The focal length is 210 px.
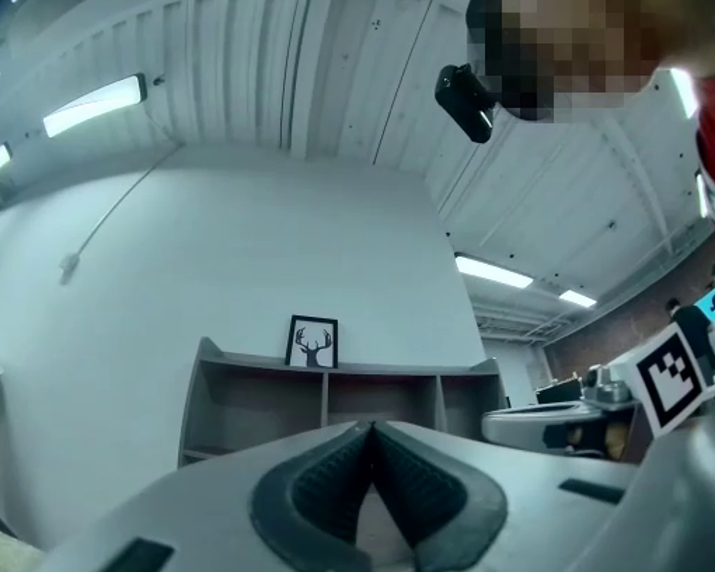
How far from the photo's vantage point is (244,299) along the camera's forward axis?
0.675 meters

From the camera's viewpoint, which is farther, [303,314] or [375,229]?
[375,229]

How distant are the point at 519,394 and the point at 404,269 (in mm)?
4390

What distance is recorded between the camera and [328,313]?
71.7 centimetres

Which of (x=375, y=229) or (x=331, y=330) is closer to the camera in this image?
(x=331, y=330)

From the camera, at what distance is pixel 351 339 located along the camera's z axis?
676 mm

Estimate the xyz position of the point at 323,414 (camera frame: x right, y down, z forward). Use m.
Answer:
(-0.078, 0.279, 0.408)

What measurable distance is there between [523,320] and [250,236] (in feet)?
13.893

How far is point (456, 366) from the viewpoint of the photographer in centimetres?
70.1

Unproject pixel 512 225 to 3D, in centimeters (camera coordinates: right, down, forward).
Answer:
(160.3, -68.2, 190.0)

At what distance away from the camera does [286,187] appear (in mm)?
1123

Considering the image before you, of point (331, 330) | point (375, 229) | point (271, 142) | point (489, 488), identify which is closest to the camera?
point (489, 488)

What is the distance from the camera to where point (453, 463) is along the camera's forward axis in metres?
0.054

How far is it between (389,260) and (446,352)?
18.42 inches

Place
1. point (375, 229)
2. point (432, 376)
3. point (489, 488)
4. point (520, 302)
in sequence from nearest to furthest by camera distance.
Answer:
point (489, 488)
point (432, 376)
point (375, 229)
point (520, 302)

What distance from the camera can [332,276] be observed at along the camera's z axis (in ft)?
2.676

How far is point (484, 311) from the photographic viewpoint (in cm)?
295.2

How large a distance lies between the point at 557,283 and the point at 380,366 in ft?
11.888

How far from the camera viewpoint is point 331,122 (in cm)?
133.2

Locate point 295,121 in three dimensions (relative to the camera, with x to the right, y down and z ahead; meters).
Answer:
(-0.391, -1.041, 1.157)

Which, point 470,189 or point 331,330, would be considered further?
point 470,189

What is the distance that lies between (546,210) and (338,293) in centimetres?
235.1

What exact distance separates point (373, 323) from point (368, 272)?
0.232 meters
